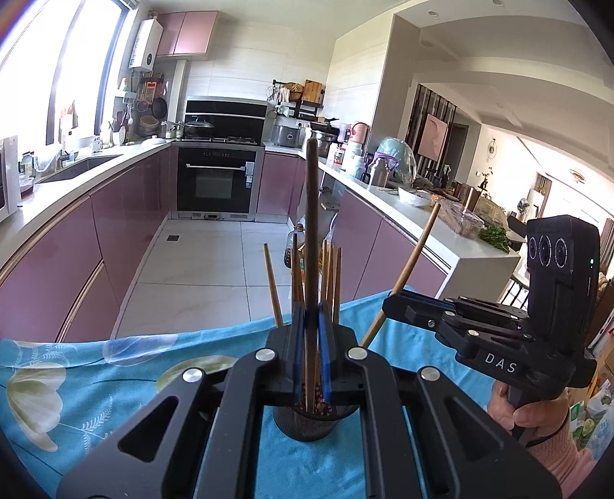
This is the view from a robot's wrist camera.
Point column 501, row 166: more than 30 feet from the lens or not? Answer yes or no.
No
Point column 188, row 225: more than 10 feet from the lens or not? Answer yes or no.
No
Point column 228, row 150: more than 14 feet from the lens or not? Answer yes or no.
No
